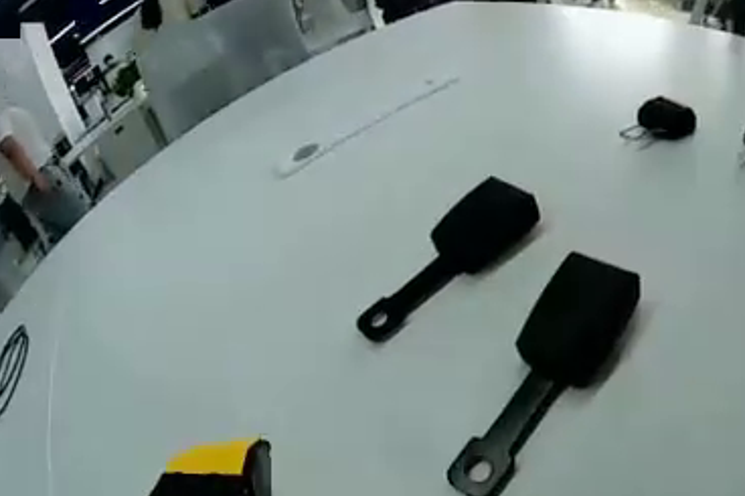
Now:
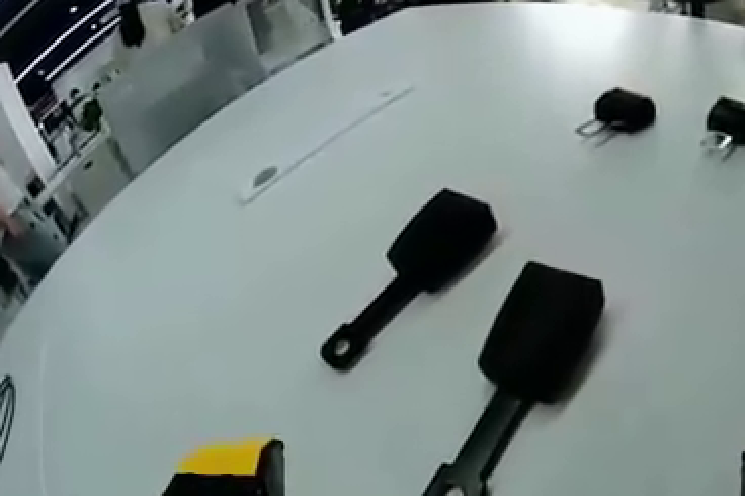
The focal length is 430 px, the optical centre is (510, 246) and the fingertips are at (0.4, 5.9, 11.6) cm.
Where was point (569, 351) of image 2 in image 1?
[603, 339]
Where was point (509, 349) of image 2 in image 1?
[545, 333]
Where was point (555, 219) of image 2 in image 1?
[597, 215]
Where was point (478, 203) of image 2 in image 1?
[523, 193]
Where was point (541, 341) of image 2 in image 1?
[577, 328]
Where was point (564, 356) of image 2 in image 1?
[598, 344]
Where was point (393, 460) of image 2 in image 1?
[422, 432]
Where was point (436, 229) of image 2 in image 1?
[480, 215]
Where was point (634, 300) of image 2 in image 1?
[668, 298]
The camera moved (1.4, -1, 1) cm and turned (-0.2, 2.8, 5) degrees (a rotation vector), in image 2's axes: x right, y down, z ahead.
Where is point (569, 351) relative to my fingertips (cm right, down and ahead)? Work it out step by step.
Match in image 1: (603, 339)
Lens distortion: small
Corrected for the turn = (603, 339) rotated by (0.2, -2.8, -5) degrees = (589, 329)
Disparity in y = 329 - 351 = -22 px
Pixels from centre = 329 - 246 = 83 px
Depth = (focal length * move down - pixels from centre * move ahead) / disparity = (430 * (-1) - 83 * 1) / (-22) = (-430 - 83) / (-22) = -513 / (-22) = 23.3 cm
Right of the camera ≈ 3.3 cm
Down from the camera ≈ 5.8 cm
Offset = (right, down, depth) - fingertips = (3.3, 5.8, 23.3) - (0.4, 5.9, 11.6) = (2.9, -0.1, 11.7) cm
Between the fingers? no
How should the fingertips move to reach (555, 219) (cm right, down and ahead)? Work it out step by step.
Match in image 1: (597, 215)
Lens distortion: too large to triangulate
Depth by eye ≈ 32.7 cm
Right of the camera = (x - centre x) * depth / focal length = (555 - 510) * 32.7 / 430 = 3.4 cm
Down from the camera = (y - centre y) * depth / focal length = (219 - 246) * 32.7 / 430 = -2.1 cm
Offset = (right, down, depth) - fingertips = (3.4, -2.1, 32.7) - (0.4, 5.9, 11.6) = (3.0, -8.0, 21.1) cm
Between the fingers? no
